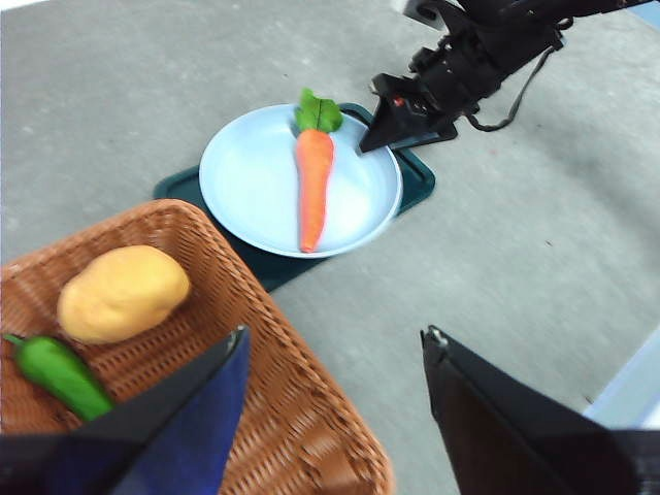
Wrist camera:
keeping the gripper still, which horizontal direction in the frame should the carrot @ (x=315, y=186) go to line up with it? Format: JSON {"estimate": "right"}
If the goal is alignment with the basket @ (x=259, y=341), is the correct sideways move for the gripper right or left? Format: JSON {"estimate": "left"}
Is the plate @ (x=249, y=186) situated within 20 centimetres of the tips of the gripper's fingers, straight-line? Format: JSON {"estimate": false}
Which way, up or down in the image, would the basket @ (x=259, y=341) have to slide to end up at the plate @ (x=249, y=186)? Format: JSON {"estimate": "up"}
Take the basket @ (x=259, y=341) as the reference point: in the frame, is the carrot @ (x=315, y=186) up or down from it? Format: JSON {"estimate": "up"}
